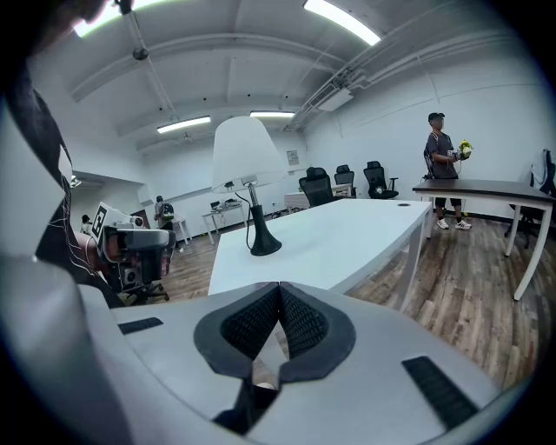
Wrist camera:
Prompt: For this image, is the point at <238, 109> less than 7 ft away from the camera? Format: JSON
Response: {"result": false}

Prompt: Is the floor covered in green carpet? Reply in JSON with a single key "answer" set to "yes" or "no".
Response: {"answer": "no"}

Prompt: Give me the depth of the lamp at <262, 236>. Measure in feet. Format: JSON
Response: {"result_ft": 1.3}

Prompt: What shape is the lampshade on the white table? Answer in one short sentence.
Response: It is a tapered cone shape with the top cut off, wider at the bottom than at the top.

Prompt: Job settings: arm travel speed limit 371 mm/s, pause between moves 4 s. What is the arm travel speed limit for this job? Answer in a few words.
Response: 371 mm/s

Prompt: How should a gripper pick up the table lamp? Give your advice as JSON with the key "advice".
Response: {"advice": "Grip the lamp by its dark neck rather than the shade, keep it upright, and make sure the cord is free before lifting."}

